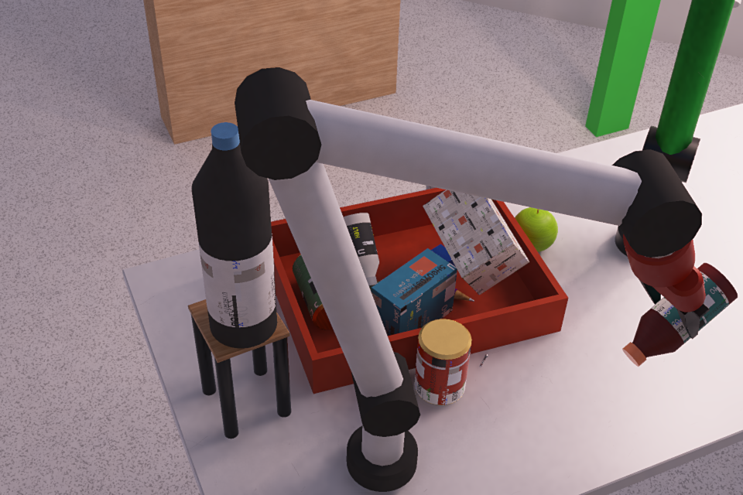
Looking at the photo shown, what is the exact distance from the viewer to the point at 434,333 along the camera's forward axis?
1357mm

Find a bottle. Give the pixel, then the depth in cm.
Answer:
(667, 322), 119.9 cm

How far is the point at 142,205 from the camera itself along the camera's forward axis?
294.3 centimetres

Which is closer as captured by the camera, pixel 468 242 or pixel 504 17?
pixel 468 242

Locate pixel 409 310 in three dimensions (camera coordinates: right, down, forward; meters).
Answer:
(0.056, 0.092, 1.429)

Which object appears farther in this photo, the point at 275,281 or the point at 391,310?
the point at 275,281

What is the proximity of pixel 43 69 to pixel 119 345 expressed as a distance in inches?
54.45

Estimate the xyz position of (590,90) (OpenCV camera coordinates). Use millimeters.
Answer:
(776, -557, 3451)

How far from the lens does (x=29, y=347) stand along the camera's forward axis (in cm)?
252.4

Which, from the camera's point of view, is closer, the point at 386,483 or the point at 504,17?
the point at 386,483

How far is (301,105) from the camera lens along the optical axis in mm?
887

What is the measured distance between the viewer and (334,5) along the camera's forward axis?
3.066m

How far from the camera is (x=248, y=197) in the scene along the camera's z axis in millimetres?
1090

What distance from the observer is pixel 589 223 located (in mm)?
1701

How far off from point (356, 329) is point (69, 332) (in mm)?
1671

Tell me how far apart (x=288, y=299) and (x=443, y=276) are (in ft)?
0.766

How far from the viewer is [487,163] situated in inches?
35.99

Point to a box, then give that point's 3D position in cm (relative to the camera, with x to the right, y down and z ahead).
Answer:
(475,238), at (15.7, -1.3, 147.2)

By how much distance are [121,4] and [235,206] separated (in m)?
2.987
